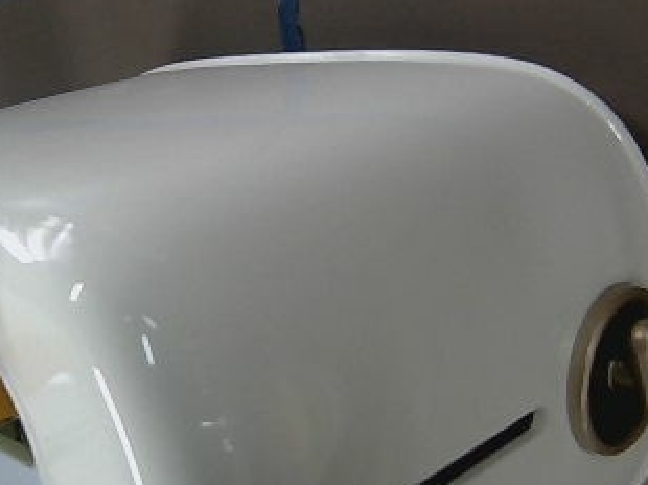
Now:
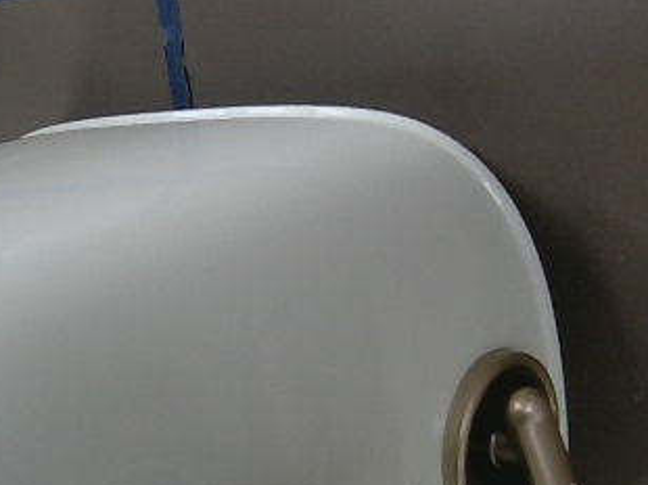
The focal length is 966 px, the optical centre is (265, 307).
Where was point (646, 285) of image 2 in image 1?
out of view
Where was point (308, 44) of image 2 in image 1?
out of view
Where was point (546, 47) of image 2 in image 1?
out of view
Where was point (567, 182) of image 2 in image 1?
out of view
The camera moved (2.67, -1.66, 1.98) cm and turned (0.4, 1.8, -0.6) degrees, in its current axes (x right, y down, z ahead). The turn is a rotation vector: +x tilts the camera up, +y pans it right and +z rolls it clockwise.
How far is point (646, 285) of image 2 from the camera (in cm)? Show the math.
Same point in image 1: out of view, so can't triangulate
Depth by eye ≈ 21.3 cm
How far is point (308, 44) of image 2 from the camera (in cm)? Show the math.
Same point in image 1: out of view, so can't triangulate
Depth by eye ≈ 26.2 cm
